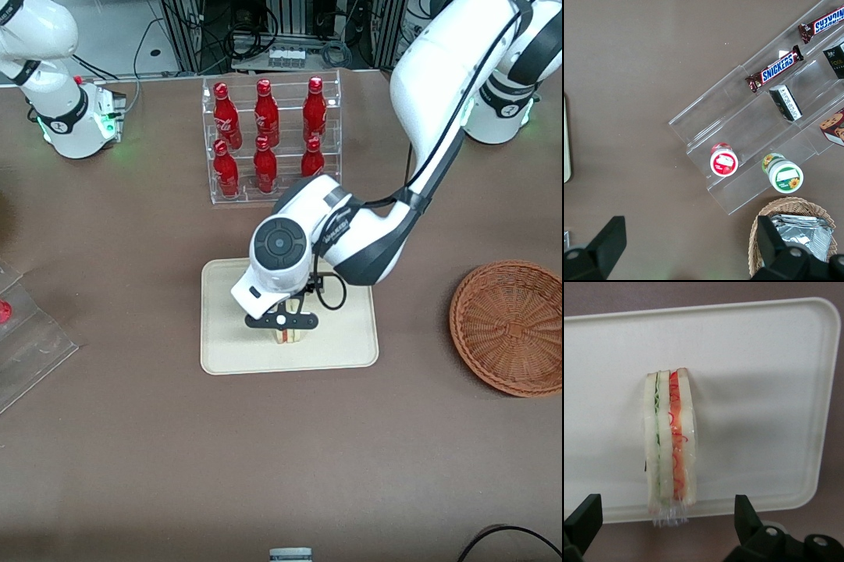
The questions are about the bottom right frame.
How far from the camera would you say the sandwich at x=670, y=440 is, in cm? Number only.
19.7

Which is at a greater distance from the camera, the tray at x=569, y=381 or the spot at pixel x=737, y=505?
tray at x=569, y=381

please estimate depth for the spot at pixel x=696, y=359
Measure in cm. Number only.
25.5

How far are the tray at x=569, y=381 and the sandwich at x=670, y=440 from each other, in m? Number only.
0.149

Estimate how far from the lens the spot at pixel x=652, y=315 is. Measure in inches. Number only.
9.3

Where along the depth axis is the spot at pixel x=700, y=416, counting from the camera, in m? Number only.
0.277

